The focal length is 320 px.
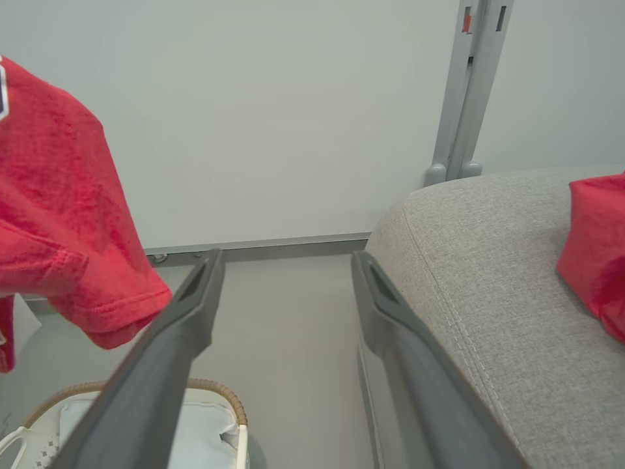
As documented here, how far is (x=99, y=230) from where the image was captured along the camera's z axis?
209mm

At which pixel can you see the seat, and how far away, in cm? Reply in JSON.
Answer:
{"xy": [485, 273], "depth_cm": 27.6}

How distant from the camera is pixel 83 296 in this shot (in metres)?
0.19

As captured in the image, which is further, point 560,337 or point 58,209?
point 560,337

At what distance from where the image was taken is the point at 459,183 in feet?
1.30

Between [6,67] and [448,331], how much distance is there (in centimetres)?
35.4

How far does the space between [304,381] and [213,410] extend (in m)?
0.19

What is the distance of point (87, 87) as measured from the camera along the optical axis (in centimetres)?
51.7

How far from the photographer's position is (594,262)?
216 mm

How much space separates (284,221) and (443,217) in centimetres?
43.0

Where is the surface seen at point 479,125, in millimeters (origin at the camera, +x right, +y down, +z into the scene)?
(313, -206, 631)

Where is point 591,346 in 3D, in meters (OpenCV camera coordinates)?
(0.173, 0.069, 0.210)

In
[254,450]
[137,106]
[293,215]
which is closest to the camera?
[254,450]

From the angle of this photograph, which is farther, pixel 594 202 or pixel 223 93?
pixel 223 93

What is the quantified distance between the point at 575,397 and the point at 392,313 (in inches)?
7.28

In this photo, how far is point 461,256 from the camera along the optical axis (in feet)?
0.98

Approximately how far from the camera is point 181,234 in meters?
0.72

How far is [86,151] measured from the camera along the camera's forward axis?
20.6cm
